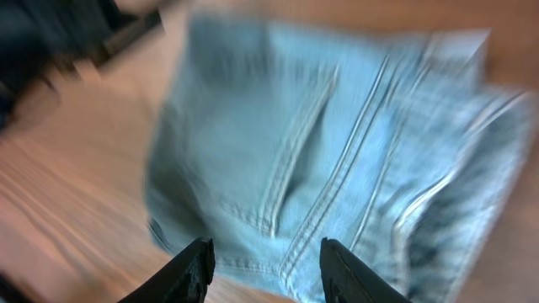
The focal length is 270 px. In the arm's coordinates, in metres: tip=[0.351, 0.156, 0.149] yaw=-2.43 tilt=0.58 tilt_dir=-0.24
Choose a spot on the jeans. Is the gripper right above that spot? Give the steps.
Jeans: pixel (339, 135)
Where the gripper would land: (331, 195)
Gap right in the image ≈ 0.007 m
Gap up in the image ≈ 0.054 m
Image right, in the arm's axes = (cos(yaw), sin(yaw)) = (cos(-2.43), sin(-2.43)) = (-0.757, -0.653)
Image up, in the arm's axes = (-sin(yaw), cos(yaw)) = (0.653, -0.757)
Move = gap right × image right + gap up × image up = 0.007 × (-0.757, -0.653) + 0.054 × (0.653, -0.757) = (0.030, -0.045) m
New position = tip + move = (0.351, 0.156) + (0.030, -0.045) = (0.381, 0.111) m
Length of the move = √(0.030² + (-0.045)²) = 0.054 m
Lined up (within 0.02 m)? 0.054 ≥ 0.02, so no
